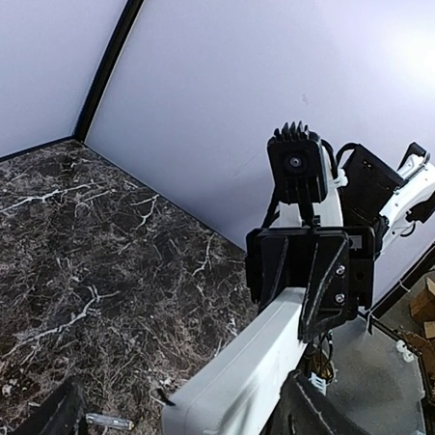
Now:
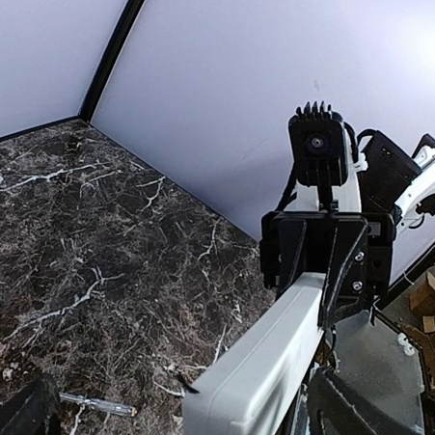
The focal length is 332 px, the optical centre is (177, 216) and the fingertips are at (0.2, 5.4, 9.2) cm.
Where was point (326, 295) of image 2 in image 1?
[305, 310]
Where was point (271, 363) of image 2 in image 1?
[245, 376]
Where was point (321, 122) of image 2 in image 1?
[298, 143]
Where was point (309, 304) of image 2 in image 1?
[287, 319]
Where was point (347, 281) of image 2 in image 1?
[329, 294]
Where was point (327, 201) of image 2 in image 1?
[308, 217]
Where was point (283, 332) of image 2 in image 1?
[260, 346]
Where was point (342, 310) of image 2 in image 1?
[325, 322]
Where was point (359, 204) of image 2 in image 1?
[341, 219]
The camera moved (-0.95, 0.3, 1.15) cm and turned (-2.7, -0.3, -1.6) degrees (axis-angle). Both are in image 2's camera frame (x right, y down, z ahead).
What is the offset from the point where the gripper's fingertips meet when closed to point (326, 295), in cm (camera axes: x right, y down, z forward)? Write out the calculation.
Match in image 1: (305, 310)
Lens distortion: too large to triangulate
Estimated depth ≈ 15.6 cm
Right of the camera ≈ 7.7 cm
Down from the camera ≈ 4.1 cm
From the fingertips = (right, down, depth) − fingertips = (7.7, 4.1, 15.6) − (0.2, 5.4, 9.2) = (7.5, -1.3, 6.4) cm
Between the fingers? no
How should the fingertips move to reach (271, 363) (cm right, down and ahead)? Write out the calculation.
Match in image 1: (245, 376)
Lens distortion: too large to triangulate
Estimated depth ≈ 9.1 cm
Right of the camera ≈ 2.8 cm
Down from the camera ≈ 4.4 cm
From the fingertips = (right, down, depth) − fingertips = (2.8, 4.4, 9.1) − (0.2, 5.4, 9.2) = (2.6, -1.0, -0.1) cm
Between the fingers? maybe
